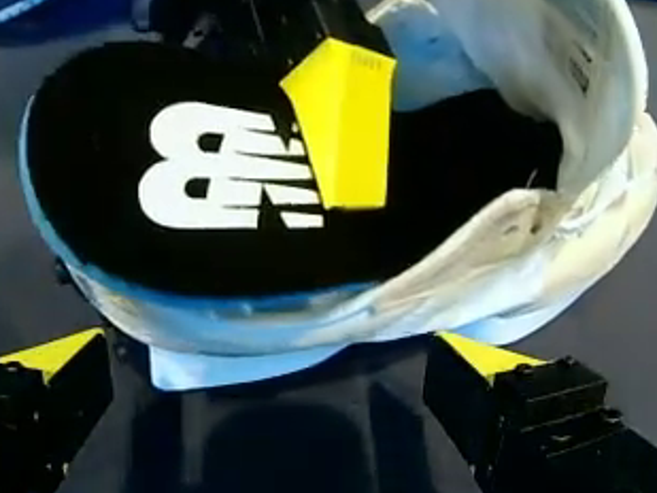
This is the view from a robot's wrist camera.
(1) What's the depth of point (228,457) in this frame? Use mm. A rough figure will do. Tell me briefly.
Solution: Depth: 178 mm.
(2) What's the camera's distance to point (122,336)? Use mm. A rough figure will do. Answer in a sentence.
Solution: It's 190 mm away.
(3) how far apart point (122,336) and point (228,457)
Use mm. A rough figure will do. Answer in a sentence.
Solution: It comes to 74 mm.
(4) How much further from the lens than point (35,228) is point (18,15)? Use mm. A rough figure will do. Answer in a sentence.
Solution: I'd say 54 mm.
